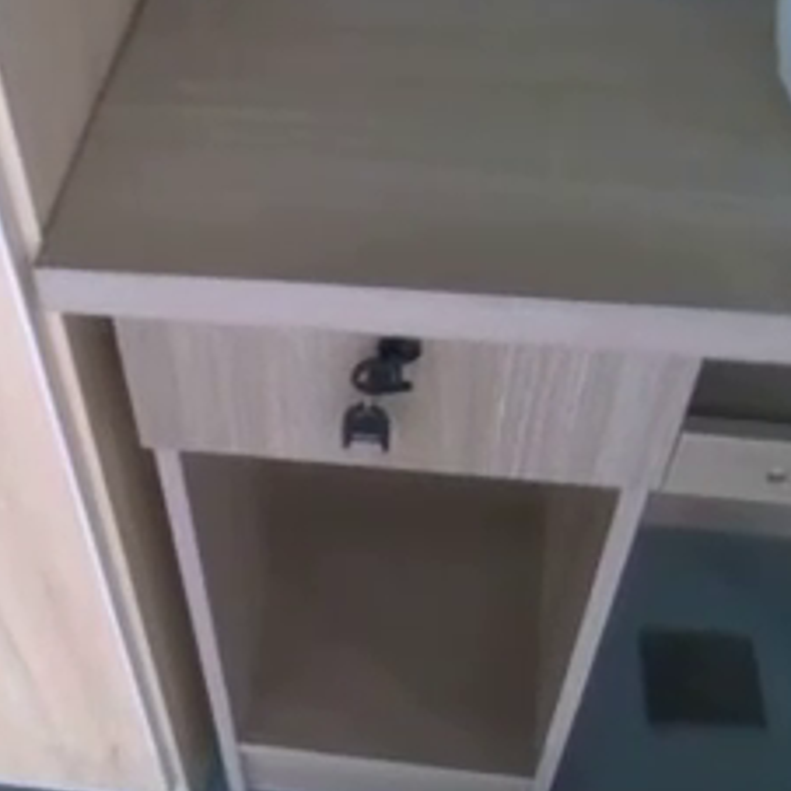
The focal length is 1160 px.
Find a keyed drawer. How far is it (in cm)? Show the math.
Position in the image: (523, 414)
Edges: (130, 384), (654, 422)
Apparent span = sqrt((654 - 130)^2 + (422 - 384)^2) = 525 px
Real span: about 27.6 cm
Distance from the camera = focal length * real span / apparent span = 1160 * 27.6 / 525 = 61.0 cm
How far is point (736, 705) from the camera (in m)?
1.165
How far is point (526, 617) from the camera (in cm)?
109.2
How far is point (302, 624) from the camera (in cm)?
109.9
